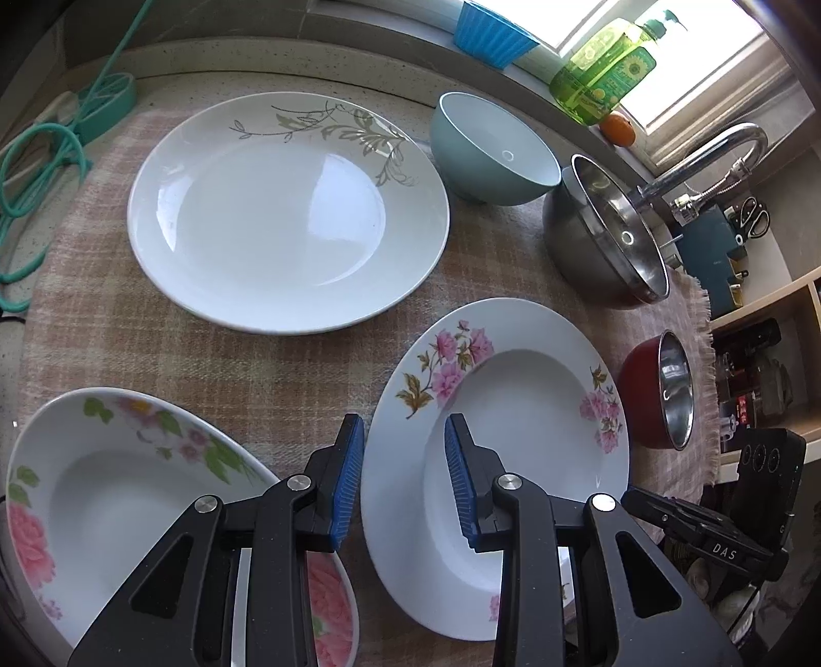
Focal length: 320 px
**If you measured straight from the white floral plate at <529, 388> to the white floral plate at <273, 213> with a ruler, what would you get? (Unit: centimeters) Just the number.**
18.5

